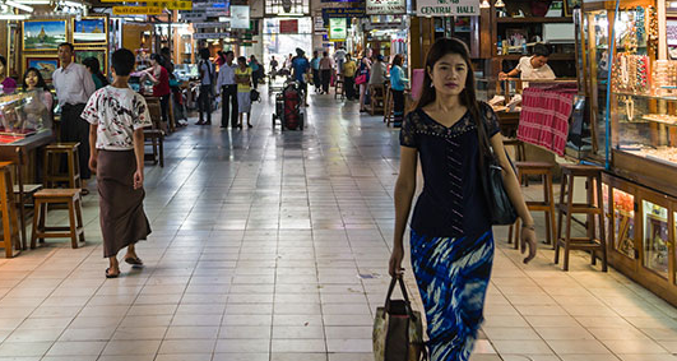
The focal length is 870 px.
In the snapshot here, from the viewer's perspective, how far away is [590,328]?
5.18m

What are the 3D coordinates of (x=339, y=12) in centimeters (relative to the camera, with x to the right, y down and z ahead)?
(2, -496, 2517)

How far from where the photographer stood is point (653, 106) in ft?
19.8

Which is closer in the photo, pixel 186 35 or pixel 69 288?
pixel 69 288

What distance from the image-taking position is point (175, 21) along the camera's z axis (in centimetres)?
2157

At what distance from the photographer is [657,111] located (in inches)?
235

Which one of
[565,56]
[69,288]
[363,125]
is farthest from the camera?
[363,125]

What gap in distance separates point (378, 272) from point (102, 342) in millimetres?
2304

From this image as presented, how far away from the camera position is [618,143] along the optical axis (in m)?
6.69

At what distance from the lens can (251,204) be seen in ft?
30.3

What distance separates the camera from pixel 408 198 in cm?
343

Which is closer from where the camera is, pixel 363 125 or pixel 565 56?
pixel 565 56

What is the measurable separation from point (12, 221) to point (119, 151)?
1.31m

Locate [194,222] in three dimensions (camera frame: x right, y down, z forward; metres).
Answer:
(-1.39, 0.39, 8.27)

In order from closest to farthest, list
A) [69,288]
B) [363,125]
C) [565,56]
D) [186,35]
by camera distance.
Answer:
[69,288]
[565,56]
[363,125]
[186,35]

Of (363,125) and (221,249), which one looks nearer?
(221,249)

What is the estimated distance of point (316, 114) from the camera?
22997 millimetres

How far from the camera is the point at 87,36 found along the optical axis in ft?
50.3

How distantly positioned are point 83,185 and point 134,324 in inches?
226

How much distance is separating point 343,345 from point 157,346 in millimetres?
1000

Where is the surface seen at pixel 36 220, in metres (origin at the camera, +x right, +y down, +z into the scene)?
(-2.56, 0.33, 7.22)

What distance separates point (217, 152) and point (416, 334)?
35.4 feet

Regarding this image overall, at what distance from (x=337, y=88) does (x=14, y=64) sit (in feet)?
67.0
